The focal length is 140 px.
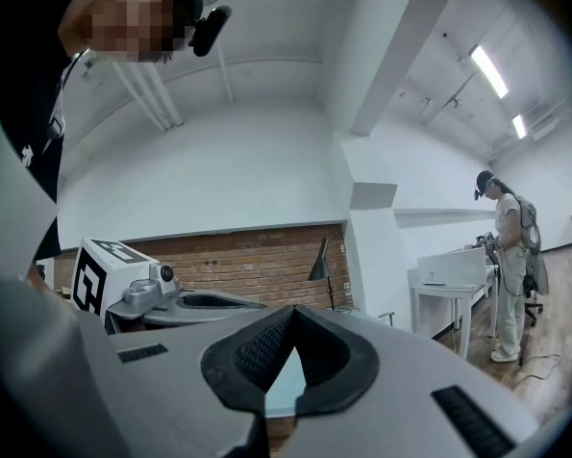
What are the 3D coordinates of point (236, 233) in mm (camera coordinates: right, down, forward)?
(-405, 35, 1173)

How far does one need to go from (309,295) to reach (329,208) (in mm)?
711

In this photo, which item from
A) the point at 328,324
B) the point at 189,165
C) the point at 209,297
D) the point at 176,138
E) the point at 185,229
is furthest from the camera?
the point at 176,138

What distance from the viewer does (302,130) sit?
133.3cm

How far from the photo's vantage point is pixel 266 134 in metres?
1.296

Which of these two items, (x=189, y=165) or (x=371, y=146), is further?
(x=189, y=165)

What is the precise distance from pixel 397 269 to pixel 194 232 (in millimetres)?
1596

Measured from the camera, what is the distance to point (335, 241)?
3.877ft

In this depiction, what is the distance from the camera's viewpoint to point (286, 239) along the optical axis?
117.5 cm

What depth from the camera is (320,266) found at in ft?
2.749

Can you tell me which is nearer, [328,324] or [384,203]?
[328,324]

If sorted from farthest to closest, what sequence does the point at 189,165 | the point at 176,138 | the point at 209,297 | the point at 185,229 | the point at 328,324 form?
the point at 176,138 → the point at 189,165 → the point at 185,229 → the point at 209,297 → the point at 328,324

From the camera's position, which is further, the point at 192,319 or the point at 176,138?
the point at 176,138

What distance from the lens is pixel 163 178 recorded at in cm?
113.5

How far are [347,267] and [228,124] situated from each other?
1.853 m

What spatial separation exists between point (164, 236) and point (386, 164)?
1.938 m

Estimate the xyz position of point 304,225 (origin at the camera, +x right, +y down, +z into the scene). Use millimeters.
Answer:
(143, -27, 1134)

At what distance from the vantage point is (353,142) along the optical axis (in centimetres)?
104.7

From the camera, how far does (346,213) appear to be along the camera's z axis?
1.090 m

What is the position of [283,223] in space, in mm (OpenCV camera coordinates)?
(-22, -39, 1066)

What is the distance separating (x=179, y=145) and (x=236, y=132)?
646 mm

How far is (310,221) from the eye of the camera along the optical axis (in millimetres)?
1081

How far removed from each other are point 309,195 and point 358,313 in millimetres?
926
